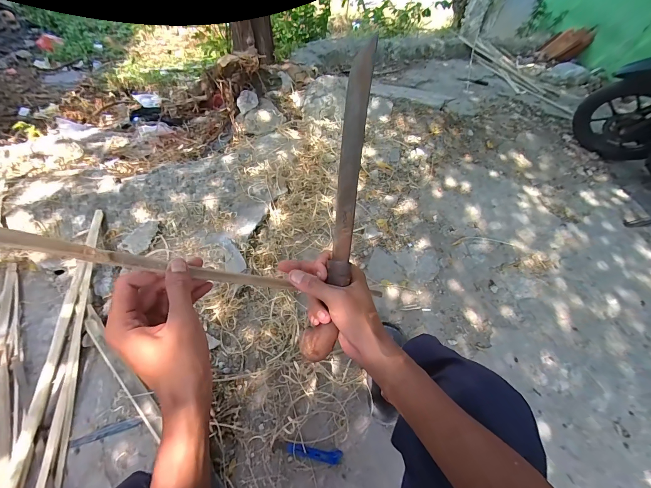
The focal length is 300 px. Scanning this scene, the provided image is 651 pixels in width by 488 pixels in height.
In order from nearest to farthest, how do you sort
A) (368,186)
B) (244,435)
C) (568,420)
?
1. (244,435)
2. (568,420)
3. (368,186)

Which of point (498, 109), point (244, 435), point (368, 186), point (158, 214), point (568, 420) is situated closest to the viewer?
point (244, 435)

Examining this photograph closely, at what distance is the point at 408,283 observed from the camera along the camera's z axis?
113.3 cm

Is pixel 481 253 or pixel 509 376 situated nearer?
pixel 509 376

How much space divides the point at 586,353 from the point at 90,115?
312.7 cm

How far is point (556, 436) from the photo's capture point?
863 millimetres

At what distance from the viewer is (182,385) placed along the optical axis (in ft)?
0.86

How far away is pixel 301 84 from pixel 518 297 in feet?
5.03

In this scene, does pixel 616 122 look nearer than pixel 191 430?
No

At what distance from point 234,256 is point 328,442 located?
0.63 meters

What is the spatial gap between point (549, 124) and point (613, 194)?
864 mm

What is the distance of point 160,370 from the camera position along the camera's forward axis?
0.26 metres

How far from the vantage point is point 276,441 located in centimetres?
77.9

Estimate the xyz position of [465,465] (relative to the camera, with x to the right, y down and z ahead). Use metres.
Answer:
(0.148, 0.235, 0.312)

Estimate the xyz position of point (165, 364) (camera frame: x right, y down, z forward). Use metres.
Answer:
(-0.140, 0.105, 0.259)

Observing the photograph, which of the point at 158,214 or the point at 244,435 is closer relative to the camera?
the point at 244,435

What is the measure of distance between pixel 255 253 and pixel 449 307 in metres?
0.74

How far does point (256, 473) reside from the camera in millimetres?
740

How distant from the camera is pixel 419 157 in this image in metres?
1.61

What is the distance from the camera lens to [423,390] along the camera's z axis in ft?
1.09

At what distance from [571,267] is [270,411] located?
1.32 m

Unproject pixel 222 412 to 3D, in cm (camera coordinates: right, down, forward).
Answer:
(-27.4, 44.9, 78.8)

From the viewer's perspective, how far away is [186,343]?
0.867 ft
